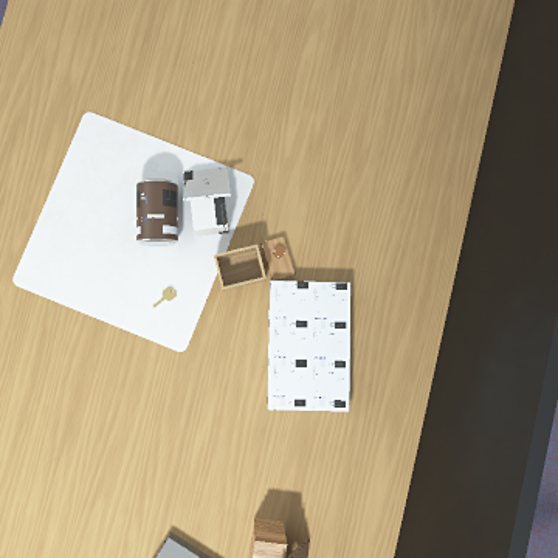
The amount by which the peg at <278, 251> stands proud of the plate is 8 mm.
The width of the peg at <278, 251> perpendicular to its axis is 21 mm.
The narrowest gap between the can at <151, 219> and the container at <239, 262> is 70 mm.
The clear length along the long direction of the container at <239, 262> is 71 mm.
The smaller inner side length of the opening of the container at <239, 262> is 54 mm.
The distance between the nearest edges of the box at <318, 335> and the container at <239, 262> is 9 mm.
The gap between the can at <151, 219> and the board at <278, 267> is 151 mm.
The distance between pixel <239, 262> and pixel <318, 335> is 195 mm.
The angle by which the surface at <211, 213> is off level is 0 deg.
